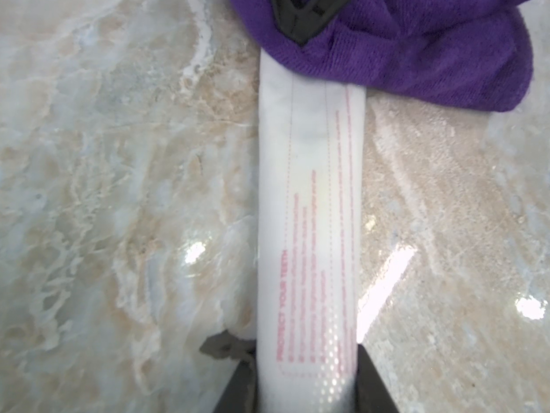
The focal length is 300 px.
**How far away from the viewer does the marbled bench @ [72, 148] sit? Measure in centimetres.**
11.2 cm

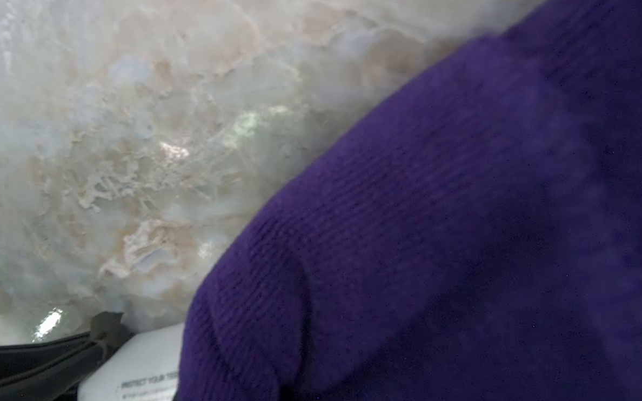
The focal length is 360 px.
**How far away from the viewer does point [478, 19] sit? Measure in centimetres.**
8.0 cm

